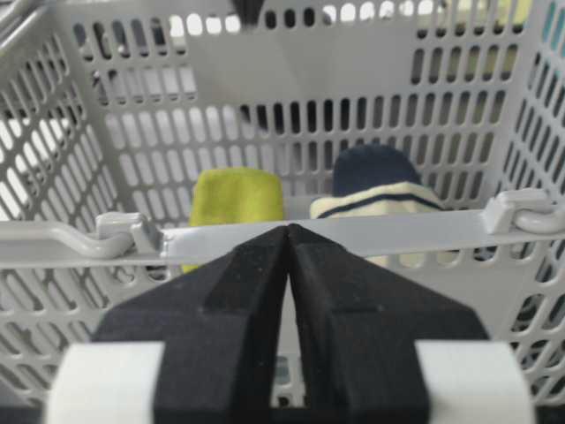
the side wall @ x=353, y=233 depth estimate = 0.204 m
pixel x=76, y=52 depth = 0.411 m
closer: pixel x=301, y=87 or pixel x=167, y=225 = Pixel x=301, y=87
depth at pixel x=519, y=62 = 0.441 m
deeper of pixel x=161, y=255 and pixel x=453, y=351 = Pixel x=161, y=255
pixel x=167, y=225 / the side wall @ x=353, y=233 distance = 0.344 m
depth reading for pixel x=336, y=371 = 0.079 m
